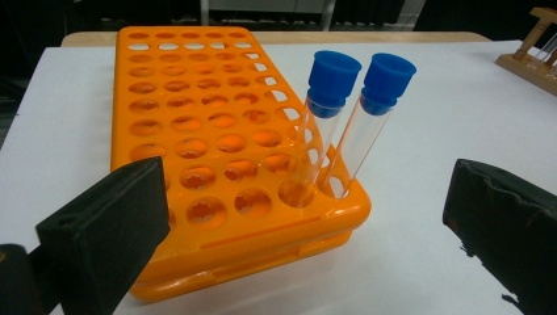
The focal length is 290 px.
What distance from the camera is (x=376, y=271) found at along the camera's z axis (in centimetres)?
17.4

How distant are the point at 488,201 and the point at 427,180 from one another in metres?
0.184

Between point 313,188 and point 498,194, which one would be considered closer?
point 498,194

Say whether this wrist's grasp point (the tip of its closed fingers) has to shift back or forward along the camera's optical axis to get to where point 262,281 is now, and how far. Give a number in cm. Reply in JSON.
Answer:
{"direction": "forward", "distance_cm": 4.7}

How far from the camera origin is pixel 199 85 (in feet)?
0.701

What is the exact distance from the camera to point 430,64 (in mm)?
424

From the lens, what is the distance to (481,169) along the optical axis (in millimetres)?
75

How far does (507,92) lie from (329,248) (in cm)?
39.2

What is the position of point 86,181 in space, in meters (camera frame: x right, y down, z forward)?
(-0.131, 0.016, 0.193)

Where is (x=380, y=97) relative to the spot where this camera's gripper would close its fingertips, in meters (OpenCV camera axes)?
(0.029, -0.030, -0.006)

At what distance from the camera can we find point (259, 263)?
5.74 inches

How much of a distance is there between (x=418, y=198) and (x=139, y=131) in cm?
20.5

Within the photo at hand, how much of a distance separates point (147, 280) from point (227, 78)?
0.509 feet

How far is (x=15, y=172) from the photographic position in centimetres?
19.1

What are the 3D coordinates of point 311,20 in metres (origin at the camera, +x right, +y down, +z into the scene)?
(0.253, -1.052, 2.166)

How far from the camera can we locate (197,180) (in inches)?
5.84

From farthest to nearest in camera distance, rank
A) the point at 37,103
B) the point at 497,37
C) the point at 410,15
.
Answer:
the point at 410,15 → the point at 497,37 → the point at 37,103

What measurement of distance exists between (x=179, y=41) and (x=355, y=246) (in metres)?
0.227

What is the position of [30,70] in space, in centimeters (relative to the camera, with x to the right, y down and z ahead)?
(-96.2, -34.2, 109.9)

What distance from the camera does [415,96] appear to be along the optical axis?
346mm

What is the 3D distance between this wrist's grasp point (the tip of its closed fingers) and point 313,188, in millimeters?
32

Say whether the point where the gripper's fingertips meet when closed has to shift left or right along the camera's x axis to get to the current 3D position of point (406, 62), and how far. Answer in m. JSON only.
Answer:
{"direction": "right", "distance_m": 0.038}

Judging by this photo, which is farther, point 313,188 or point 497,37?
point 497,37

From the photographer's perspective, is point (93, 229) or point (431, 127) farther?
point (431, 127)

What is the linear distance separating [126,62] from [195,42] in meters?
0.068

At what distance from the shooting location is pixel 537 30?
1.387ft

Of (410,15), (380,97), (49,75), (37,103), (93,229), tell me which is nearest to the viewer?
(93,229)
